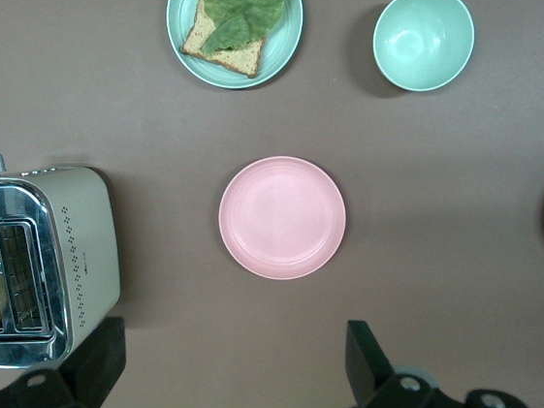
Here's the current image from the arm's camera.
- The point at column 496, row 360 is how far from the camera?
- Around 65.1cm
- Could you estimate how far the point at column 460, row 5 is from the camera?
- Around 50.2cm
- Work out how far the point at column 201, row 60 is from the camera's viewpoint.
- Around 56.0cm
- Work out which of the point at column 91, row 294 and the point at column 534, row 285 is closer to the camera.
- The point at column 91, row 294
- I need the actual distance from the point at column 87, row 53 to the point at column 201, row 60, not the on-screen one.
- Around 18.1cm
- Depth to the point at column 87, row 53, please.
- Around 57.0cm
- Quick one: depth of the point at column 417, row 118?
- Around 58.0cm
